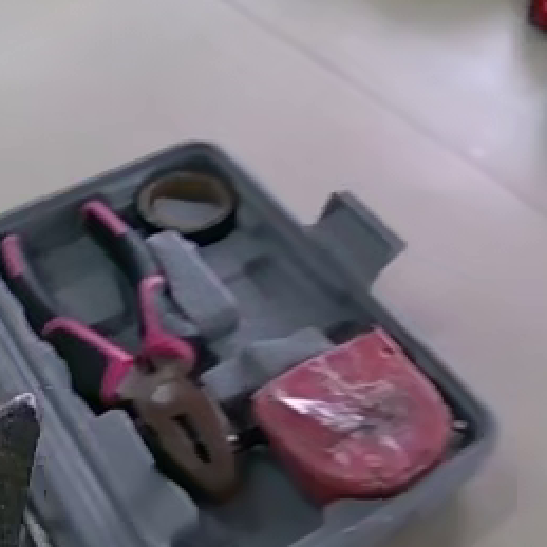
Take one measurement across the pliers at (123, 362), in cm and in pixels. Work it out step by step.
True size ~ 4.0 cm
Opposite edges: (74, 390), (173, 334)
Size in the image = sqrt((173 - 74)**2 + (390 - 334)**2) = 114 px
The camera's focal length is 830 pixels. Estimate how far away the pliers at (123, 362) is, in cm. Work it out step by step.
Depth = focal length * true size / size in the image = 830 * 4.0 / 114 = 29.1 cm
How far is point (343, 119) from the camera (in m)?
0.413
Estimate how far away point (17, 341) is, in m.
0.300
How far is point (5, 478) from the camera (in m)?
0.092
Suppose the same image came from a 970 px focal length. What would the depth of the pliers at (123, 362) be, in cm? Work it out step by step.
Depth = focal length * true size / size in the image = 970 * 4.0 / 114 = 34.0 cm
